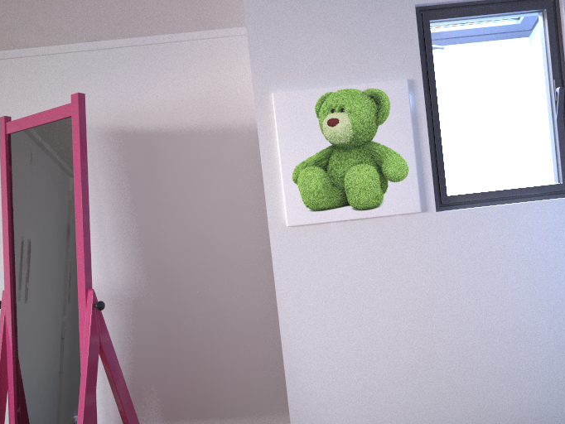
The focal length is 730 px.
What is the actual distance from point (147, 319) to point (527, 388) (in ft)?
4.64

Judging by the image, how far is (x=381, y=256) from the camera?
2430mm

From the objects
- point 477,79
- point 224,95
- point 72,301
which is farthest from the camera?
point 224,95

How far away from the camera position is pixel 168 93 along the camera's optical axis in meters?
2.81

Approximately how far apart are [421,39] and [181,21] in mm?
875

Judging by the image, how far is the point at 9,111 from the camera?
2824mm

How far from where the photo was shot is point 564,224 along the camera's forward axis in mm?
2416

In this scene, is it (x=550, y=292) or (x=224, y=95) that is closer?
(x=550, y=292)

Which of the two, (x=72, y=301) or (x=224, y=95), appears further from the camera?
(x=224, y=95)

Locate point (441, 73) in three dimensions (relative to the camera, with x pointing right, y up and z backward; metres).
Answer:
(0.54, 0.47, -2.48)

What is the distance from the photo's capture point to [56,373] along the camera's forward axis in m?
2.36

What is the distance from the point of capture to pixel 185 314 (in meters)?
2.82

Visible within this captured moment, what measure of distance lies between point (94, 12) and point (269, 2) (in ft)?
2.06

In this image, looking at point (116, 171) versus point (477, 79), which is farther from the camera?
point (116, 171)

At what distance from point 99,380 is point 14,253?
0.61 meters

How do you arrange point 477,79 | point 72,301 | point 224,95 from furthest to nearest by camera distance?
point 224,95, point 477,79, point 72,301

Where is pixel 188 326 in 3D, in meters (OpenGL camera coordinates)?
(-0.36, -0.44, -2.82)

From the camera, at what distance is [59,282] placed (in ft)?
7.73

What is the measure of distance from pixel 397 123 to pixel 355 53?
270 millimetres

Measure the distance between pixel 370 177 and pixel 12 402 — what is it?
1428 mm

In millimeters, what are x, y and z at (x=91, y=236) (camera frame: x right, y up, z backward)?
(-719, -93, -2822)

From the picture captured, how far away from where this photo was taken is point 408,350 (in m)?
2.43

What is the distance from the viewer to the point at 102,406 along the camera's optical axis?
283cm
